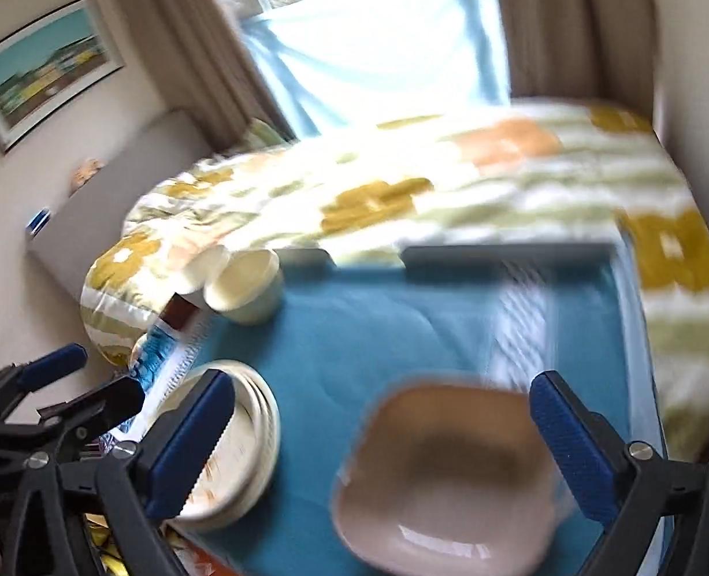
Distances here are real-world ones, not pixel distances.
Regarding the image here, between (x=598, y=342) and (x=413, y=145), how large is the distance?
0.88 meters

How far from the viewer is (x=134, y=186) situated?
129.2cm

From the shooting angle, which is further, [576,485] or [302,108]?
[302,108]

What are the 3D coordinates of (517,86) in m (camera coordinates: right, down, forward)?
(0.567, -0.713, 1.014)

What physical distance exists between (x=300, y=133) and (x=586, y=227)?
4.877 feet

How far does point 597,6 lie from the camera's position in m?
0.66

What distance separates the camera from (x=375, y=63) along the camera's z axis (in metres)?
1.27

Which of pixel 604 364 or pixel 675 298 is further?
pixel 675 298

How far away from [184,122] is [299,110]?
0.60 m

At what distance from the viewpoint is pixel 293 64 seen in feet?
4.55

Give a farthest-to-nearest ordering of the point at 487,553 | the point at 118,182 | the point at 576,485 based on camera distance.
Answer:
the point at 118,182 > the point at 487,553 > the point at 576,485

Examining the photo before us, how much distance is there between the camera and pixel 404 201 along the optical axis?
836 mm

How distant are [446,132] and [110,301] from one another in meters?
1.18

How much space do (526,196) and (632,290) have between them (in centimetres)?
51.1

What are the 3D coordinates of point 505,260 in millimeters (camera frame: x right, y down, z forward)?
(166, -30, 365)

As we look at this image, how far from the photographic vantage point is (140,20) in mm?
1146

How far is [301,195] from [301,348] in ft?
2.44

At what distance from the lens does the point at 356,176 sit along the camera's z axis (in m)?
1.00

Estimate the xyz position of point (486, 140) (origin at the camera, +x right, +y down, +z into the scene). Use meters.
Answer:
(0.360, -0.407, 0.875)

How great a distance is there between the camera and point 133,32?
119.2 centimetres

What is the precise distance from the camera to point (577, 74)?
0.87 meters

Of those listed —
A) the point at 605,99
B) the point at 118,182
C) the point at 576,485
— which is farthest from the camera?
the point at 118,182

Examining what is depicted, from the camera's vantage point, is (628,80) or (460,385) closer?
(460,385)
